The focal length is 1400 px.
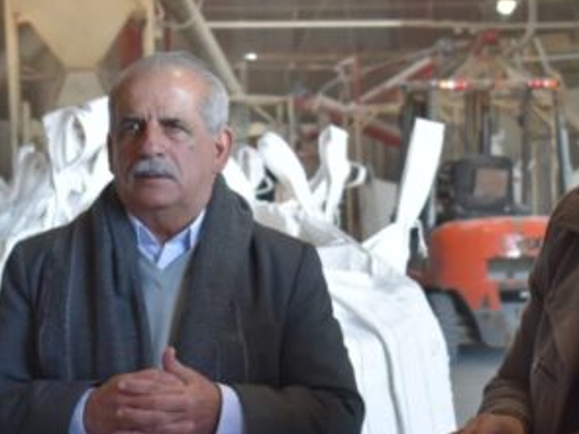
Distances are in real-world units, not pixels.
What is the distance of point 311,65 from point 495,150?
9084mm

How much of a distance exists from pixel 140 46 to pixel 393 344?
7.37 meters

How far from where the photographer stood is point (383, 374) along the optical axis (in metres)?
2.94

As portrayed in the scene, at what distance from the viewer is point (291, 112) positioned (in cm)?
1165

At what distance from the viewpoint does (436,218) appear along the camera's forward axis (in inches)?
382

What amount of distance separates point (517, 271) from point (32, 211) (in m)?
5.49

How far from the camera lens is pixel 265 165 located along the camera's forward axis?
4.54 meters

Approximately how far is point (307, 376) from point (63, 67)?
27.3ft

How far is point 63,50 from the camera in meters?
9.95

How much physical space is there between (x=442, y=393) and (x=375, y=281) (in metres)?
0.30

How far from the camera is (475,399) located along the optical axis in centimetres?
763

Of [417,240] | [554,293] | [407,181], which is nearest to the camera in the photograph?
[554,293]

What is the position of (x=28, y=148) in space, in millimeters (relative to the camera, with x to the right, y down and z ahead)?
(-813, -214, 4329)

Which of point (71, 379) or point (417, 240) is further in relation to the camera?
point (417, 240)

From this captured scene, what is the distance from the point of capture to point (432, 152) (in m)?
3.98

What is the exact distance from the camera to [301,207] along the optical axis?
4.00 m

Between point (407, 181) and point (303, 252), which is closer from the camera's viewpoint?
point (303, 252)

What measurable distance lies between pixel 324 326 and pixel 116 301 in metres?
0.32

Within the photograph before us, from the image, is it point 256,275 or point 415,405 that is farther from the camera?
point 415,405

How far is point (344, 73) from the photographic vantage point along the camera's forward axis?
12.6m

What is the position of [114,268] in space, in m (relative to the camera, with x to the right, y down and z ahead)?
(-0.25, 0.07, 1.98)

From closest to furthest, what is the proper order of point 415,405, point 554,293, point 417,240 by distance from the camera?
point 554,293 → point 415,405 → point 417,240

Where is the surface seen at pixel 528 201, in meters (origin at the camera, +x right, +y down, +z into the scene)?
(1.75, -0.12, 10.42)
